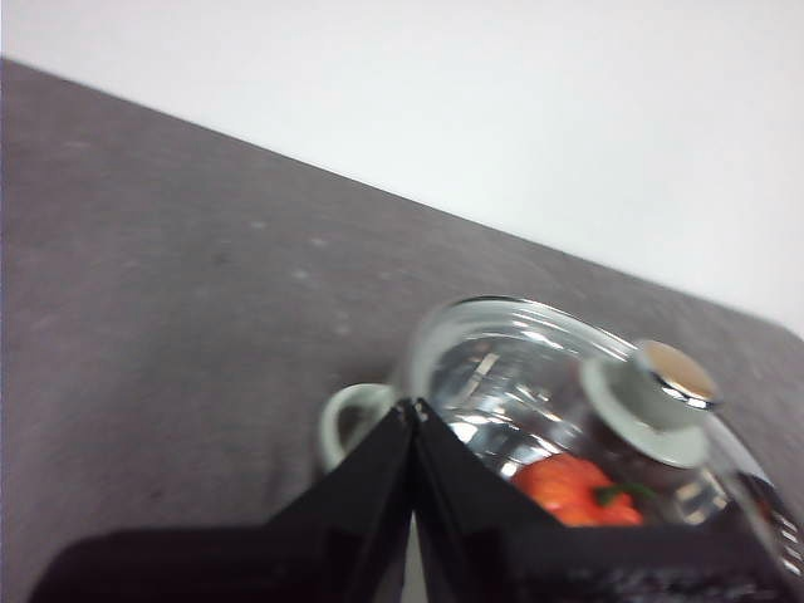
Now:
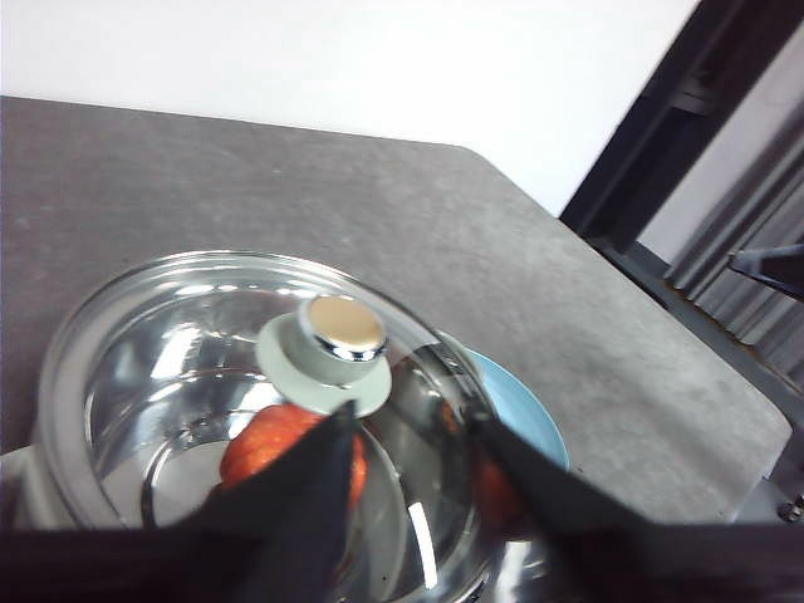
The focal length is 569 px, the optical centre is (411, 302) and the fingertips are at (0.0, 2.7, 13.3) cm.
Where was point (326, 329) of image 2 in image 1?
[663, 369]
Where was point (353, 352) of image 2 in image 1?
[684, 394]
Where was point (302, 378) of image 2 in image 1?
[621, 410]
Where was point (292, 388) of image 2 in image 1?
[610, 414]
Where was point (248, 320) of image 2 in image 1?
[550, 386]
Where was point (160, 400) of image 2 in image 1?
[469, 422]
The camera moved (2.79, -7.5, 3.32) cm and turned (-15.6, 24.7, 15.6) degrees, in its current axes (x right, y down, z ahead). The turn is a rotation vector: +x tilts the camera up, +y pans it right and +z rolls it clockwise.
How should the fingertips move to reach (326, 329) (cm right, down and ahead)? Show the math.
Match in image 1: (663, 369)
Lens distortion: small
Corrected for the turn = (663, 369) rotated by (15.6, -24.7, -15.6) degrees = (394, 180)
Disparity in y = 180 − 329 = -149 px
Pixels from centre = 180 − 302 = -122 px
Depth = (focal length × move down − pixels from centre × move ahead) ÷ disparity = (569 × (-7.5) − (-122) × 3.32) ÷ (-149) = (-4267.5 − (-405.04)) ÷ (-149) = -3862.46 ÷ (-149) = 25.9 cm
Right of the camera = (x − centre x) × depth ÷ focal length = (326 − 411) × 25.9 ÷ 569 = -3.9 cm
Down from the camera = (y − centre y) × depth ÷ focal length = (329 − 302) × 25.9 ÷ 569 = 1.2 cm
From the fingertips = (right, down, depth) − fingertips = (-3.9, 1.2, 25.9) − (0.0, 2.7, 13.3) = (-3.9, -1.5, 12.6) cm
Would closing now pinch that exact spot? no
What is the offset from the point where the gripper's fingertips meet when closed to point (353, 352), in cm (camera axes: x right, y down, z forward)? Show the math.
Match in image 1: (684, 394)
Lens distortion: small
Corrected for the turn = (684, 394) rotated by (15.6, -24.7, -15.6) degrees = (415, 198)
Disparity in y = 198 − 352 = -154 px
Pixels from centre = 198 − 302 = -104 px
Depth = (focal length × move down − pixels from centre × move ahead) ÷ disparity = (569 × (-7.5) − (-104) × 3.32) ÷ (-154) = (-4267.5 − (-345.28)) ÷ (-154) = -3922.22 ÷ (-154) = 25.5 cm
Right of the camera = (x − centre x) × depth ÷ focal length = (353 − 411) × 25.5 ÷ 569 = -2.6 cm
Down from the camera = (y − centre y) × depth ÷ focal length = (352 − 302) × 25.5 ÷ 569 = 2.2 cm
From the fingertips = (right, down, depth) − fingertips = (-2.6, 2.2, 25.5) − (0.0, 2.7, 13.3) = (-2.6, -0.5, 12.2) cm
Would closing now pinch that exact spot? no
